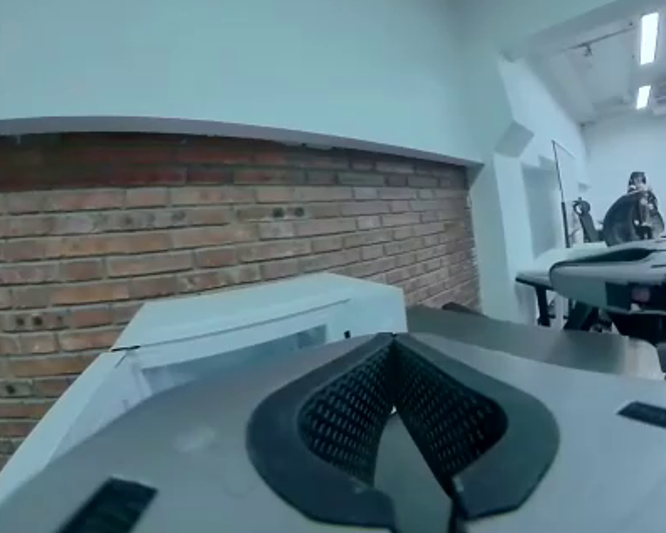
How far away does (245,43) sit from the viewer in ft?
1.778

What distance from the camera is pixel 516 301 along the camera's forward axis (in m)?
1.199

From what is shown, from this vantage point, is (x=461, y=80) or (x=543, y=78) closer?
(x=461, y=80)

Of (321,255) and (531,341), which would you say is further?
(321,255)

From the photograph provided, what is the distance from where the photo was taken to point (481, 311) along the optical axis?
1382mm

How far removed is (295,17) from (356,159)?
1.790ft

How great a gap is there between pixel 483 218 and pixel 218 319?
1373 mm

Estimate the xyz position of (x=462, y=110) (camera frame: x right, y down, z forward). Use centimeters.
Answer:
(65.8, -80.2, 104.2)

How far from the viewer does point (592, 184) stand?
10.028 ft

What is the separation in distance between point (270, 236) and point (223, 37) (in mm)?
586

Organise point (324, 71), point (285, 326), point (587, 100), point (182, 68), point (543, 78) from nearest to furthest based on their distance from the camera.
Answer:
point (285, 326) → point (182, 68) → point (324, 71) → point (543, 78) → point (587, 100)

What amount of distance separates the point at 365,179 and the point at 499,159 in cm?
86.8

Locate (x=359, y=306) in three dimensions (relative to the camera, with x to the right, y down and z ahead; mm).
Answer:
(44, 67, 435)

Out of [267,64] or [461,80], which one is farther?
[461,80]

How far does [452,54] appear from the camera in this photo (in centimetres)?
99.2

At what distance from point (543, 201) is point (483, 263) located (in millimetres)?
1142

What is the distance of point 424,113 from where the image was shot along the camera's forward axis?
89.3 centimetres

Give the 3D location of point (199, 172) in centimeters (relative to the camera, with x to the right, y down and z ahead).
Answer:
(-38.1, -24.3, 66.4)

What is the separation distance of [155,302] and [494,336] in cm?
86.4

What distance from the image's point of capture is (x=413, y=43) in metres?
0.843

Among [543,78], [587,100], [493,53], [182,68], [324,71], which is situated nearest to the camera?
[182,68]

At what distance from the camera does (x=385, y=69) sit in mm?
779

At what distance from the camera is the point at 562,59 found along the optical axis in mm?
1678
